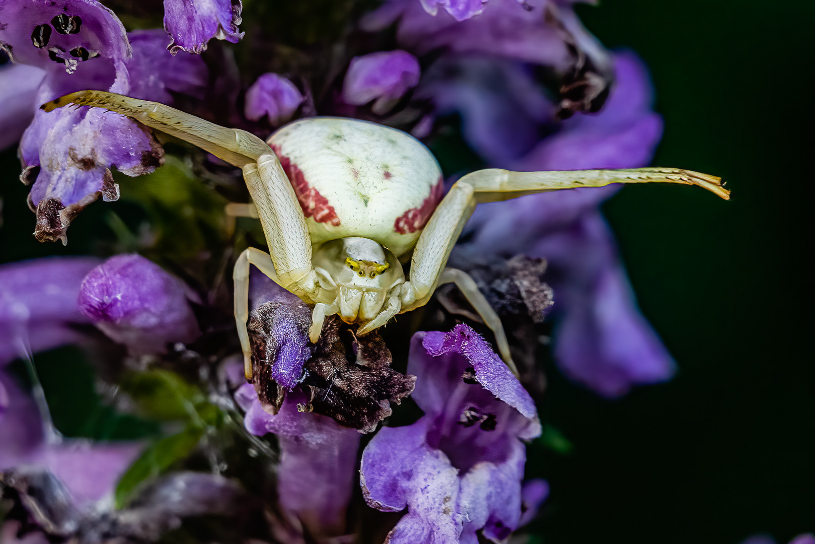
Q: Can you tell how far the crab spider at pixel column 360, row 208 is from the camera in centimeters? Roughly is fine.
A: The crab spider at pixel column 360, row 208 sits 4 cm from the camera.
